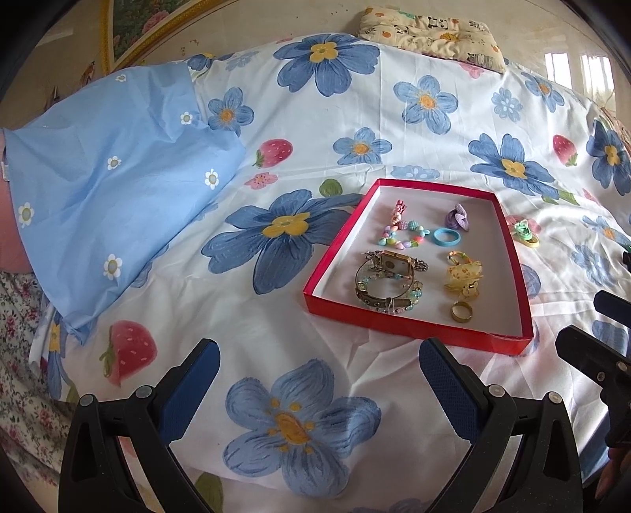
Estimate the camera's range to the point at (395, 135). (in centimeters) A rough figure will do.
53

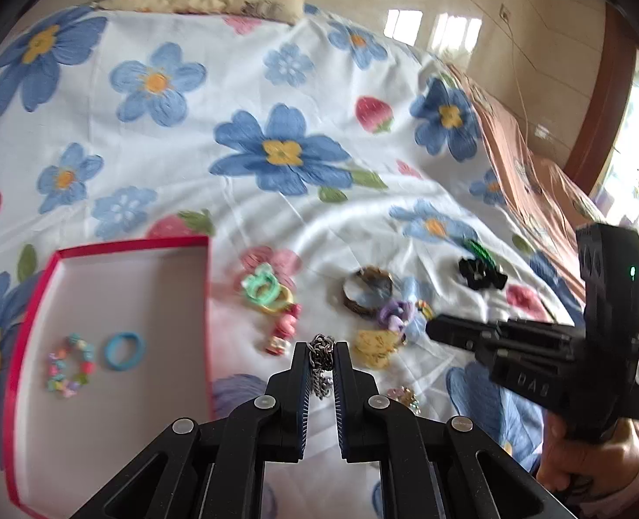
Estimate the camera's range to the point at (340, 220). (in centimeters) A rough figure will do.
39

